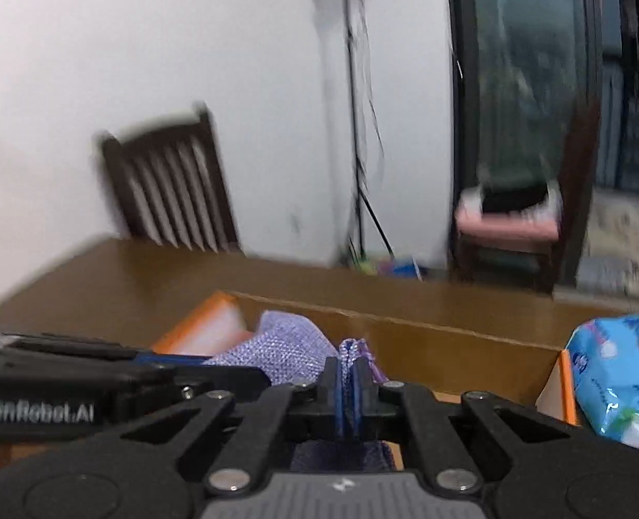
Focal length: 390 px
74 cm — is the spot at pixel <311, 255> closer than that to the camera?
No

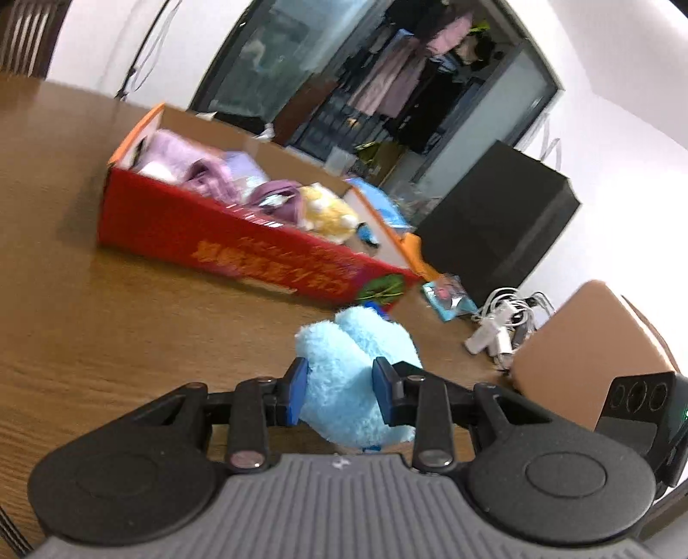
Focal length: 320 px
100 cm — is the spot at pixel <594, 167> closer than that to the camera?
No

